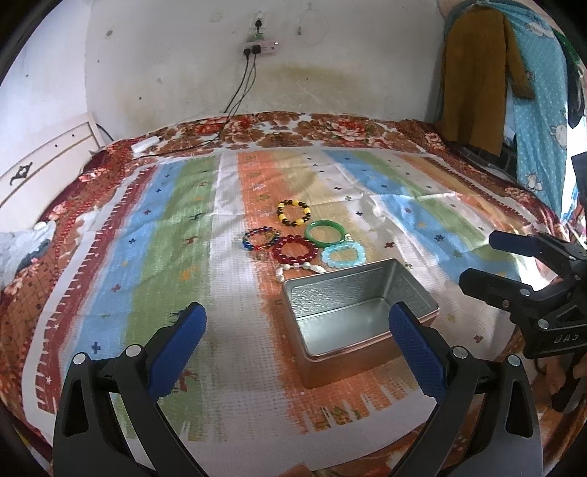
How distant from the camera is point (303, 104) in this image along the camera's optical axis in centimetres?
101.6

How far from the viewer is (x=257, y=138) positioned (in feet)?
2.854

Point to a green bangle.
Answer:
(325, 233)

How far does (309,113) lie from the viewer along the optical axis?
1.022 metres

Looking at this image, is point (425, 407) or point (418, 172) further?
point (418, 172)

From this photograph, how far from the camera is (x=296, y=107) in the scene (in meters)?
1.019

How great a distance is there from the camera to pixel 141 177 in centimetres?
58.8

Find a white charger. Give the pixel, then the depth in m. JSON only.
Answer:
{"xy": [145, 145], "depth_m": 0.791}

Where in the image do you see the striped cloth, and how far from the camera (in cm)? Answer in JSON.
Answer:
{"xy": [175, 257], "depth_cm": 32.8}

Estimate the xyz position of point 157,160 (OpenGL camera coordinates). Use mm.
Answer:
(-535, 314, -701)

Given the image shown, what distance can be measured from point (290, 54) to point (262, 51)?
0.148m

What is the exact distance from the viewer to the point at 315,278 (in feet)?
0.751

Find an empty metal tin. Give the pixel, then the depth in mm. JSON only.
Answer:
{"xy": [367, 289], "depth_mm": 265}

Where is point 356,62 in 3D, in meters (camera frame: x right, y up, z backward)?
(0.316, 0.972, -0.903)

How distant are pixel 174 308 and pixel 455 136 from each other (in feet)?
4.763

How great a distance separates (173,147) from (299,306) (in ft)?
2.913

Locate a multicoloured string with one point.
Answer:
(260, 239)

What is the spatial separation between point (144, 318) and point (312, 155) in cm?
69.2

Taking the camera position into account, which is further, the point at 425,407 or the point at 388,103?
the point at 388,103

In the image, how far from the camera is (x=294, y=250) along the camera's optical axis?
1.197 feet

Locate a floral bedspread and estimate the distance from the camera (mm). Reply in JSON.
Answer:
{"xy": [329, 127], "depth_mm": 981}

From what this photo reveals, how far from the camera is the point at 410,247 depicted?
0.369m

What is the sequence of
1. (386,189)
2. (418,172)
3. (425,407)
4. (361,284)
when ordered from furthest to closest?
(418,172)
(386,189)
(361,284)
(425,407)
